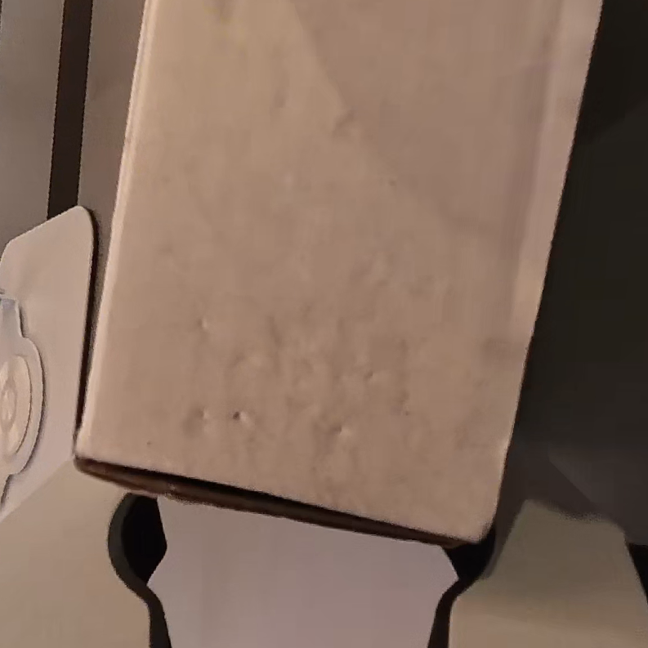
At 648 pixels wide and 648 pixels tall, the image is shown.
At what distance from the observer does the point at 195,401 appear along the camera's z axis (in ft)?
0.255

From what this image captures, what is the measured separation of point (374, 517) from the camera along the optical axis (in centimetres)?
7.6

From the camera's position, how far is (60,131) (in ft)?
1.414

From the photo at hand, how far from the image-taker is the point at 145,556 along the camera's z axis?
99mm

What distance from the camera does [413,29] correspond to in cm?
8.2
